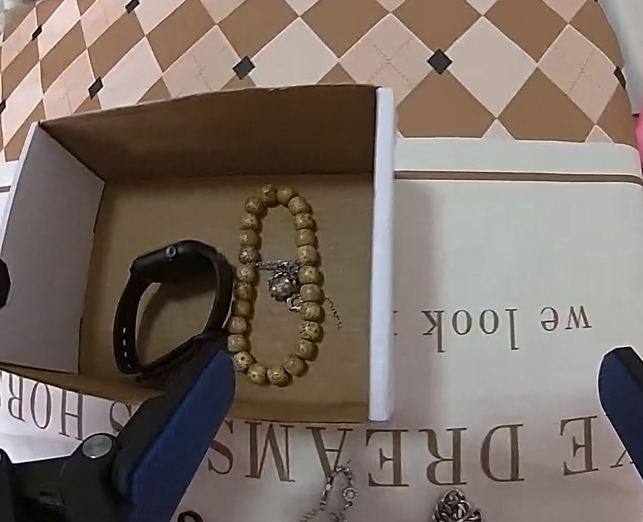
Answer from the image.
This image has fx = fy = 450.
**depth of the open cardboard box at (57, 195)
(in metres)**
I'd estimate 0.212 metres.

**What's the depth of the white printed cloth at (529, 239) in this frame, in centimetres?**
About 20.6 centimetres.

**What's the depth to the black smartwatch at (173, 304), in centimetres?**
It's about 22.8 centimetres away.

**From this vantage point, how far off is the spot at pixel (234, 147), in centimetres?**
21.0 centimetres from the camera.

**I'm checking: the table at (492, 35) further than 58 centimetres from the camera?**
no

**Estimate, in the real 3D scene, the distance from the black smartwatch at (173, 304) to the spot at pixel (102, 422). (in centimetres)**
Roughly 8.3 centimetres.

